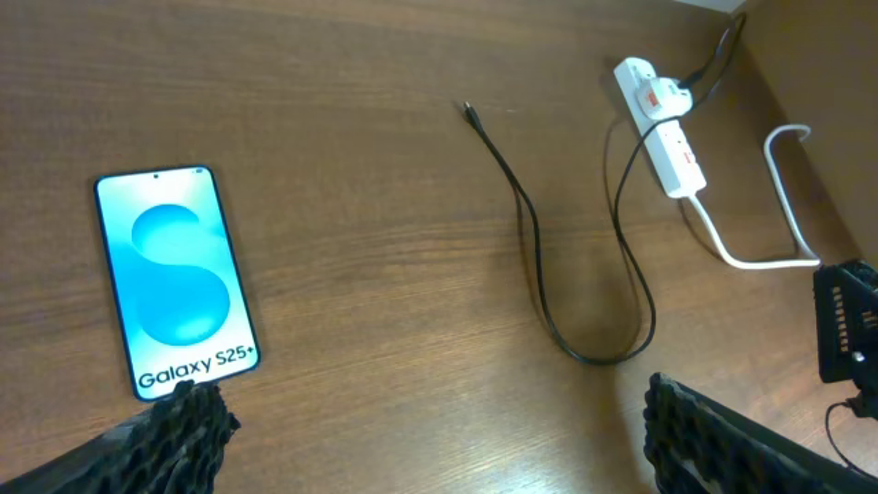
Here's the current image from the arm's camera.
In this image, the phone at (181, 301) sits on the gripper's left.
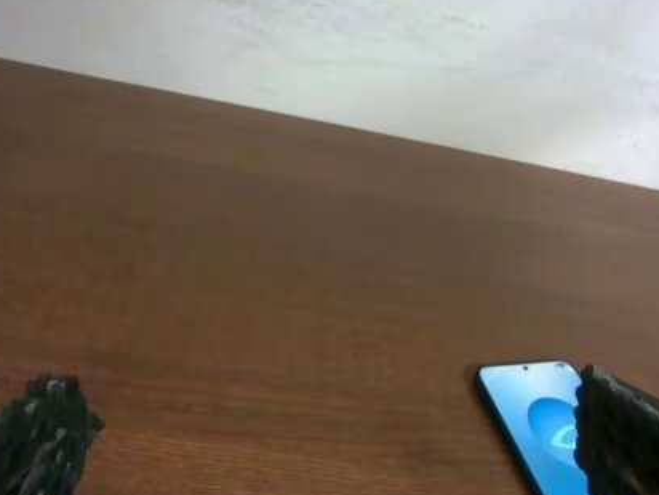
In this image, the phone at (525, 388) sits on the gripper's right.
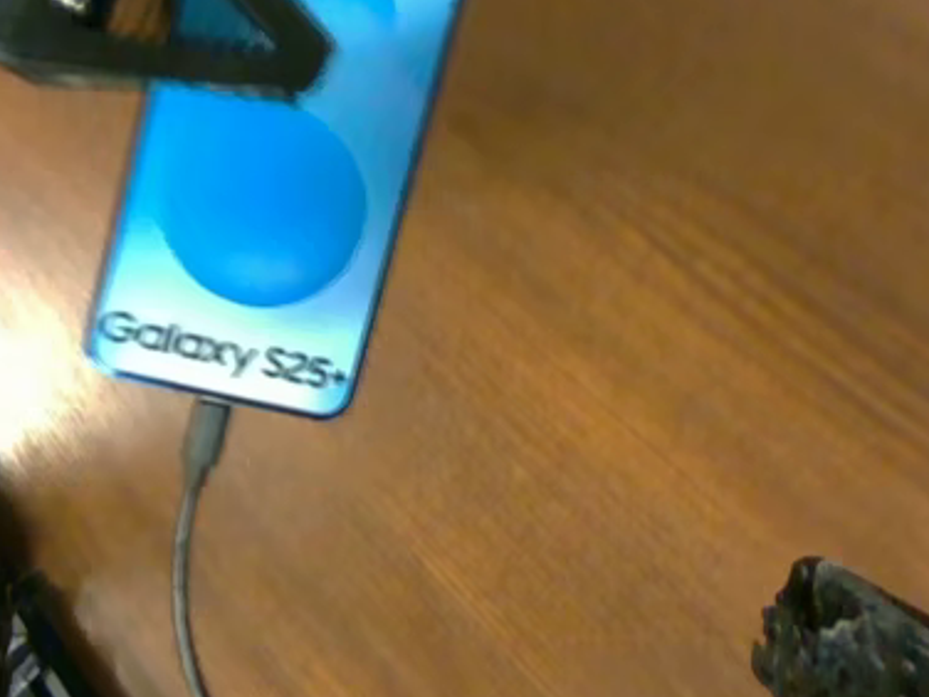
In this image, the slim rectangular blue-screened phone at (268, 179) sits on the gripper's left.
